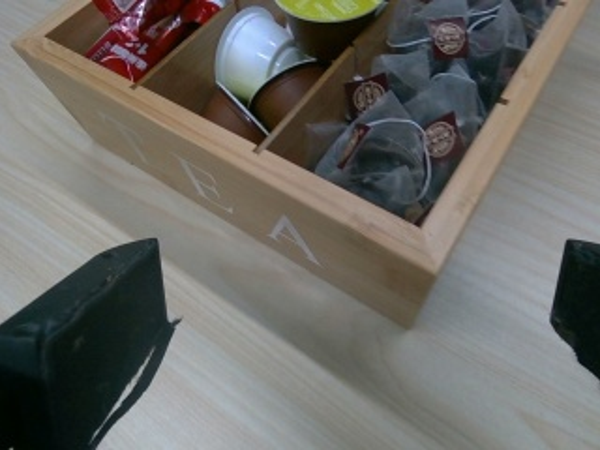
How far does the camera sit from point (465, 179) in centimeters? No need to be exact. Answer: 14
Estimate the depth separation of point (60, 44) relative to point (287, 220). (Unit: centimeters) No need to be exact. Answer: 4
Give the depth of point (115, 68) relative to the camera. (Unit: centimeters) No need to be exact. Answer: 22
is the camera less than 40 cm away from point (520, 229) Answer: yes
